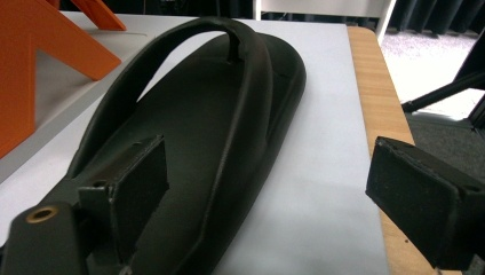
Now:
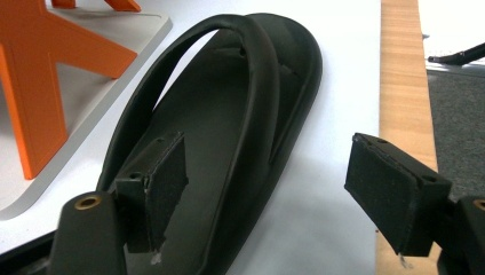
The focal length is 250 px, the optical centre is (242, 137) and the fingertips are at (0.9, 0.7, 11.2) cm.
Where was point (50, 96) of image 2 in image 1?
[23, 84]
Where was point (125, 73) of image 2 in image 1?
[107, 77]
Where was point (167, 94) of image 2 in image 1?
[151, 92]
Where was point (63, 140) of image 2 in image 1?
[28, 133]
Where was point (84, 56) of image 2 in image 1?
[67, 49]
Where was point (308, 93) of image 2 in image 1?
[296, 89]
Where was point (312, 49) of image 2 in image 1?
[296, 57]
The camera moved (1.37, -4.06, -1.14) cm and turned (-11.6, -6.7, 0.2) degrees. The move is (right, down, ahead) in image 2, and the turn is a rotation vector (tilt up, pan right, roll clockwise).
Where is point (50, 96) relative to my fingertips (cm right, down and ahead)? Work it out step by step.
In image 1: (23, 84)
Lens distortion: small
Without the rotation = (23, 84) rotated by (11.6, 6.7, -0.2) degrees = (58, 36)
Disparity in y = 36 - 96 = -60 px
Pixels from centre = 36 - 137 = -101 px
Depth = (focal length × move down - pixels from centre × move ahead) / disparity = (250 × (-4.06) - (-101) × (-1.14)) / (-60) = (-1015 - 115.14) / (-60) = -1130.14 / (-60) = 18.8 cm
Right of the camera = (x - centre x) × depth / focal length = (50 - 242) × 18.8 / 250 = -14.4 cm
Down from the camera = (y - centre y) × depth / focal length = (96 - 137) × 18.8 / 250 = -3.1 cm
From the fingertips = (right, down, depth) - fingertips = (-14.4, -3.1, 18.8) - (0.9, 0.7, 11.2) = (-15.3, -3.8, 7.6) cm
If I closed now, would that point be between the fingertips? no
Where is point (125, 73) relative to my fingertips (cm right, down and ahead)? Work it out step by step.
In image 1: (107, 77)
Lens distortion: small
Without the rotation = (107, 77) rotated by (11.6, 6.7, -0.2) degrees = (135, 25)
Disparity in y = 25 - 73 = -48 px
Pixels from centre = 25 - 137 = -112 px
Depth = (focal length × move down - pixels from centre × move ahead) / disparity = (250 × (-4.06) - (-112) × (-1.14)) / (-48) = (-1015 - 127.68) / (-48) = -1142.68 / (-48) = 23.8 cm
Right of the camera = (x - centre x) × depth / focal length = (125 - 242) × 23.8 / 250 = -11.1 cm
Down from the camera = (y - centre y) × depth / focal length = (73 - 137) × 23.8 / 250 = -6.1 cm
From the fingertips = (right, down, depth) - fingertips = (-11.1, -6.1, 23.8) - (0.9, 0.7, 11.2) = (-12.0, -6.8, 12.6) cm
If I closed now, would that point be between the fingertips? no
